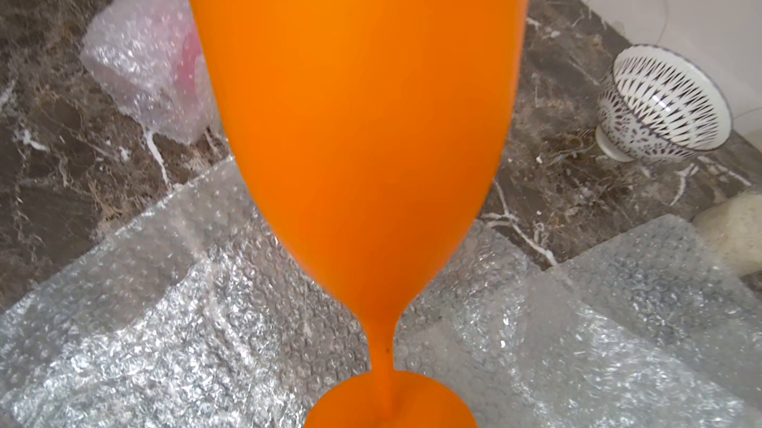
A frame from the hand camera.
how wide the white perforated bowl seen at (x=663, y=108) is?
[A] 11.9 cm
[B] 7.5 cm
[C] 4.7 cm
A
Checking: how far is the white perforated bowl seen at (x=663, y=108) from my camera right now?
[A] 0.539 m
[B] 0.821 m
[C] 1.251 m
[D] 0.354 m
D
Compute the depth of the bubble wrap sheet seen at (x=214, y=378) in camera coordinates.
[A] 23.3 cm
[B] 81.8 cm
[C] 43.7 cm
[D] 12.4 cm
A
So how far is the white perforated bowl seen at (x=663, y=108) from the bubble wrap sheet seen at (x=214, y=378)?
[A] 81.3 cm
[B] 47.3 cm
B
